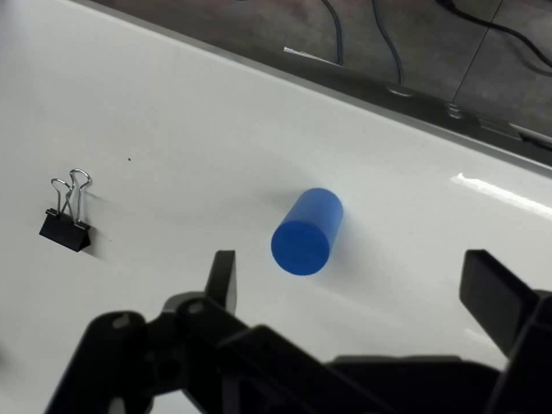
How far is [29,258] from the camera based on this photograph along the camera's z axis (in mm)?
343

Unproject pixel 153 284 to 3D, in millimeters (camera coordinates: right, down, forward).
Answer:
(-92, 58, 317)

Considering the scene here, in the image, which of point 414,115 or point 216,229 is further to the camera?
point 216,229

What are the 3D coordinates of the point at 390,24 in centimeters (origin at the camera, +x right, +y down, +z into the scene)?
(26.0, -41.6, 96.7)

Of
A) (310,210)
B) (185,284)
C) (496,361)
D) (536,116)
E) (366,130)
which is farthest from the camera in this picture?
(536,116)

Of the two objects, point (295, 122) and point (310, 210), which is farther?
point (295, 122)

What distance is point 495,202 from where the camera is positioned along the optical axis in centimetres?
23.2

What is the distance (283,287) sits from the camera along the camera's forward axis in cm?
28.7

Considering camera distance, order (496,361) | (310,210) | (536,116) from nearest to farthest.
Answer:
(310,210), (496,361), (536,116)

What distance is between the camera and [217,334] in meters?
0.101

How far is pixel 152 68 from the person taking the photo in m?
0.266

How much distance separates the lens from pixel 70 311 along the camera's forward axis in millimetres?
350

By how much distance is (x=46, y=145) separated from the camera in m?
0.305

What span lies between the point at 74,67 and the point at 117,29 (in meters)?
0.042

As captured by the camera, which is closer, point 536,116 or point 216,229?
point 216,229

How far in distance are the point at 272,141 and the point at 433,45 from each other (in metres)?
0.847

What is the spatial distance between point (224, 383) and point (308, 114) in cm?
18.1

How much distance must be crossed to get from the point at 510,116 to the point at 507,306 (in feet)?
3.205

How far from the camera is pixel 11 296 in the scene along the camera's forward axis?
0.363m

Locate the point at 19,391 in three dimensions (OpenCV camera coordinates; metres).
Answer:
(-0.245, 0.176, 0.400)

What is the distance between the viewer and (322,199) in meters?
0.240

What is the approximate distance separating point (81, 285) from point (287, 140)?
8.27 inches
